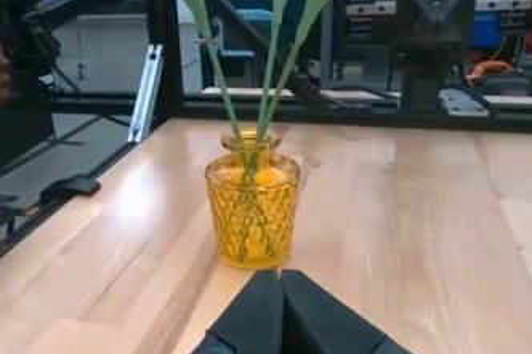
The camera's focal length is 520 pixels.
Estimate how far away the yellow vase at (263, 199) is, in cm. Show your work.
Actual size: about 6.4 cm
Edge pixels: (210, 199), (295, 199)
Apparent size = 295 - 210 = 85 px
Distance = focal length * actual size / apparent size = 520 * 6.4 / 85 = 39.2 cm
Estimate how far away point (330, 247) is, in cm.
42.6
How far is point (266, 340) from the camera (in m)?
0.073
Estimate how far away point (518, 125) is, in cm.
65.6
